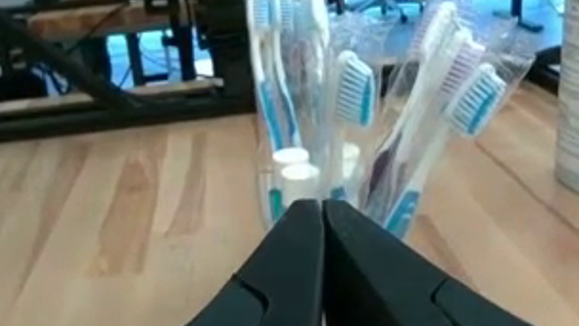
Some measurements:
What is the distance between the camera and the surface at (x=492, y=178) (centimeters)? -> About 54.0 centimeters from the camera.
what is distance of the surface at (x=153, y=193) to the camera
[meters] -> 0.572 meters, roughly.
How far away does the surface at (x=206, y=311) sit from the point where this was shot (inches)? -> Looks like 2.7 inches.
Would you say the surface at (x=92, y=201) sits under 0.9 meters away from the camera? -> Yes.
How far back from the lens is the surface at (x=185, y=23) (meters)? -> Looks like 0.592 meters.
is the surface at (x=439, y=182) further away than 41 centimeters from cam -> Yes.
